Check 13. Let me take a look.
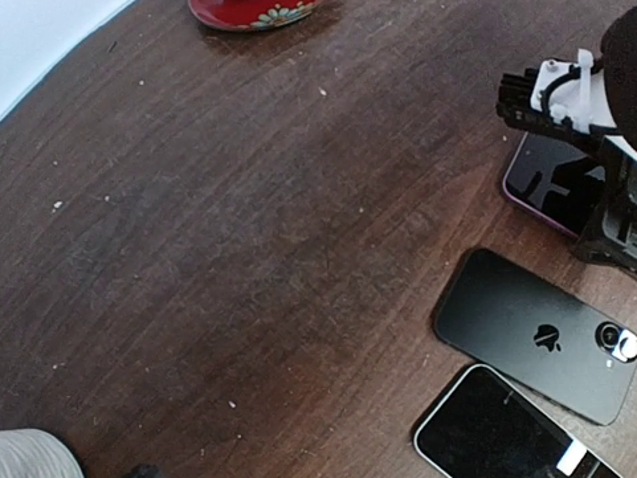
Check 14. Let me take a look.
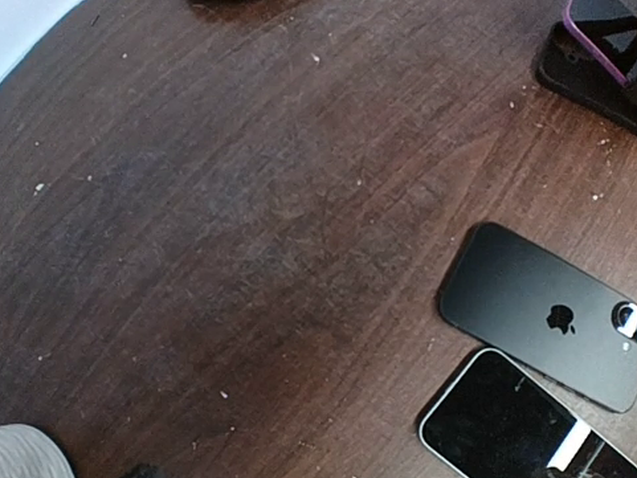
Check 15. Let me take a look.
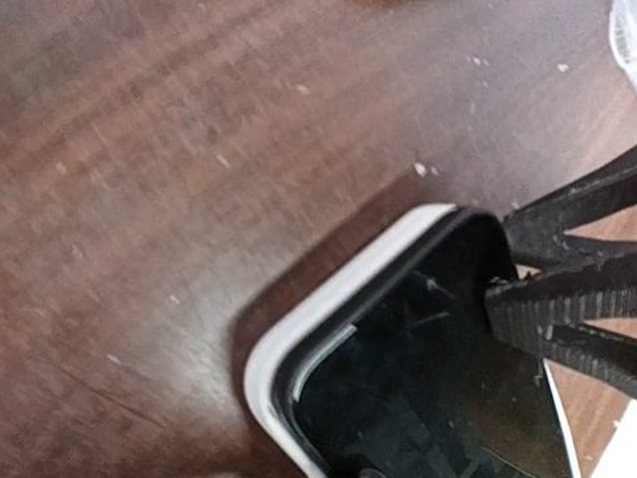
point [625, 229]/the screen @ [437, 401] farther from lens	point [625, 229]
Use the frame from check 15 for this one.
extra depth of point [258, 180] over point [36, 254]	2 centimeters
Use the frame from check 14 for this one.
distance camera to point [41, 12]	39 centimeters
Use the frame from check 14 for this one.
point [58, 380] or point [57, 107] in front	point [58, 380]
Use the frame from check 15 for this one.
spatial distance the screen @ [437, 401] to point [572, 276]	4 centimeters
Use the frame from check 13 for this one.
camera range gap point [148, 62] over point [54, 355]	10 centimeters
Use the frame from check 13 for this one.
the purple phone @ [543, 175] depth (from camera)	31 centimeters
